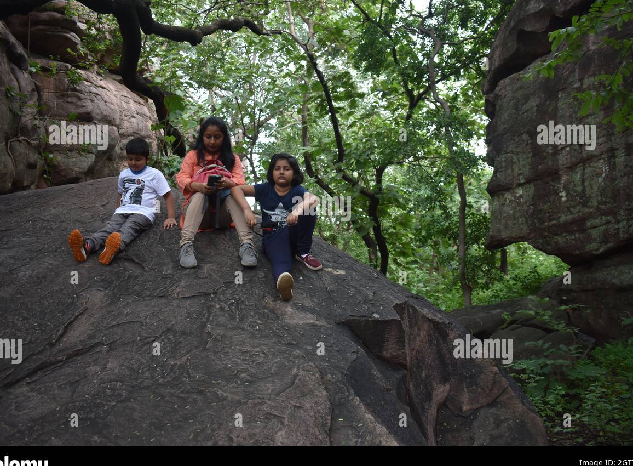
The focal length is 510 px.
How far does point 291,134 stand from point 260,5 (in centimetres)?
587

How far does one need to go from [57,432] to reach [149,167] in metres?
3.45

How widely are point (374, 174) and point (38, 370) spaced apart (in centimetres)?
1002

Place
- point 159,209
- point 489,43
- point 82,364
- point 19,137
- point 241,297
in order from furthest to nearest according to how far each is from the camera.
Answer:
point 489,43 > point 19,137 > point 159,209 > point 241,297 > point 82,364

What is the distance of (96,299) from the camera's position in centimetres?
444

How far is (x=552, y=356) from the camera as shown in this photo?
24.7 feet

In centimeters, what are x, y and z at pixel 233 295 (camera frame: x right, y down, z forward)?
(-73, 55, 454)

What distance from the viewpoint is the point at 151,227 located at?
5.58 m

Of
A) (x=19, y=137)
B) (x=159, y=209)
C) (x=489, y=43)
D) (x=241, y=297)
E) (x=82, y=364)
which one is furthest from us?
(x=489, y=43)

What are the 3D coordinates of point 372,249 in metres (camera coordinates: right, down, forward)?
(1.37, 0.41, 12.50)

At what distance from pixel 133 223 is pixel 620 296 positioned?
692cm

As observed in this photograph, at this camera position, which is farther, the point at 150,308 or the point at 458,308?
the point at 458,308

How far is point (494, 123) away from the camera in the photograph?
30.1 ft

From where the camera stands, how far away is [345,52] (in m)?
11.6

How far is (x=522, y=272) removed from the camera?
40.7 feet

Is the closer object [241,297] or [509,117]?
[241,297]

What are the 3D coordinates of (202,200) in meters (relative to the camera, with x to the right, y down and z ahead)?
(-1.14, -0.32, 5.10)

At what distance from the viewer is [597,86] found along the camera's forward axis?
24.5 feet

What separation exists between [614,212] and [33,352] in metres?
7.43

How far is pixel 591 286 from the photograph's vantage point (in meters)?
8.01

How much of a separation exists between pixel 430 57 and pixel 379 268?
5.26m

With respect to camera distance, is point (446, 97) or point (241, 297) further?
point (446, 97)

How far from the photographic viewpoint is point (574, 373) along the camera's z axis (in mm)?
6548
